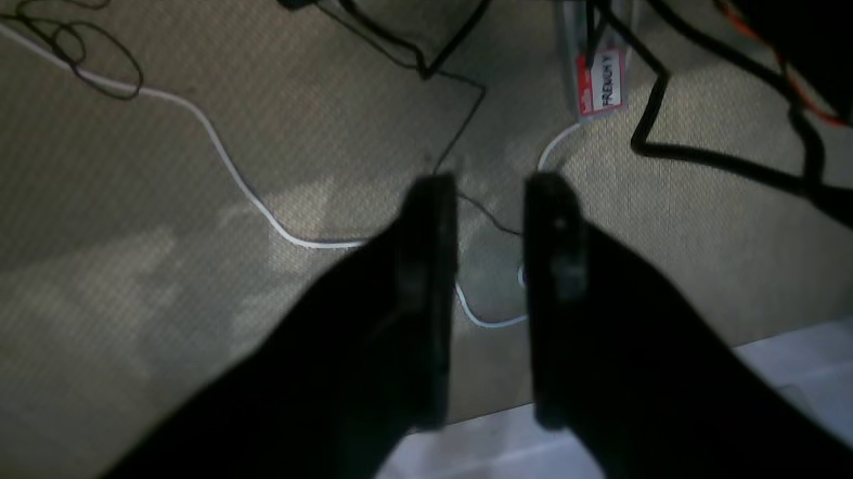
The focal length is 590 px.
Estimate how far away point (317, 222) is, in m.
0.535
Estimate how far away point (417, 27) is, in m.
0.429
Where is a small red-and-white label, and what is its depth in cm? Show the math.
Location: (598, 82)
Endpoints: (599, 51), (599, 112)
Apparent size = 112 - 51 = 61 px
Real size: about 5.0 cm
Depth = focal length * real size / apparent size = 590 * 5.0 / 61 = 48.4 cm
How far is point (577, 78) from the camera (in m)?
0.473
